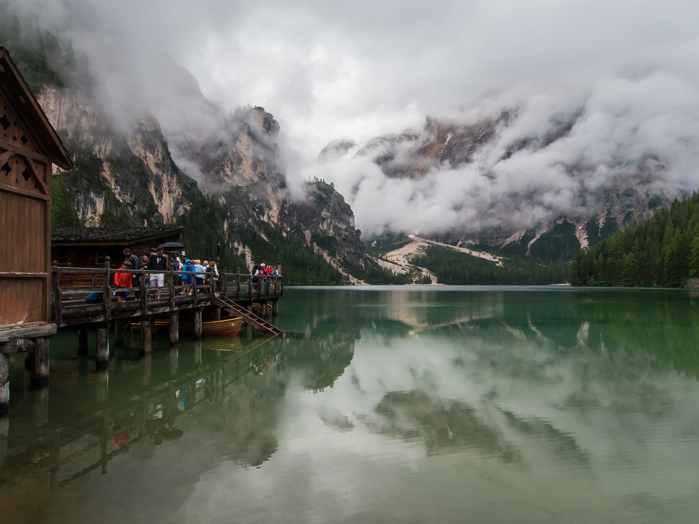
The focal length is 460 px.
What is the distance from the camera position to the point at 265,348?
26.2m

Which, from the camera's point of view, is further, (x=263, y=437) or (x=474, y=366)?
(x=474, y=366)

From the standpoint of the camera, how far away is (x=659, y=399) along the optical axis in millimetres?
14514

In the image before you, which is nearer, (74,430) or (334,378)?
(74,430)

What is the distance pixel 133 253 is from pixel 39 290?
21891 millimetres

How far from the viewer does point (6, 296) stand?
11.9 metres

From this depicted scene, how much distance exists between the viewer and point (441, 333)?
1329 inches

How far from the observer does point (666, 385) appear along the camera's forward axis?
16.3 meters

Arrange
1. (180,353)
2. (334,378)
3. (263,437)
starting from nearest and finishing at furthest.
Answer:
(263,437) → (334,378) → (180,353)

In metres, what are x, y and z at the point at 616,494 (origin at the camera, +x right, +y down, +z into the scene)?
(4.77, 4.14, 8.04)

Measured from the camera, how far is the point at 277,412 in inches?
536

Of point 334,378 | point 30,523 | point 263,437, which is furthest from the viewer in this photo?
point 334,378

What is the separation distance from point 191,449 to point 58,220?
71666 millimetres

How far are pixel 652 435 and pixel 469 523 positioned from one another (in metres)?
7.00

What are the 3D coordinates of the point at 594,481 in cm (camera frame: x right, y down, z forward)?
(467, 416, 857)

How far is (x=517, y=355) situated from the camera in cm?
2328

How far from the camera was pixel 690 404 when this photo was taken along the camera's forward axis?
13717mm

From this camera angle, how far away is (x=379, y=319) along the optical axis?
45357 millimetres

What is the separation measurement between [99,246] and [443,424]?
28895 millimetres

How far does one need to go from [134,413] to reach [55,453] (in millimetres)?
3281

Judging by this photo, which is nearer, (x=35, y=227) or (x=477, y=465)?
(x=477, y=465)

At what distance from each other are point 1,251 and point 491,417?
44.1 feet

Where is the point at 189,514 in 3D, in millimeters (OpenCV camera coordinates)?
(-2495, 3960, 7322)
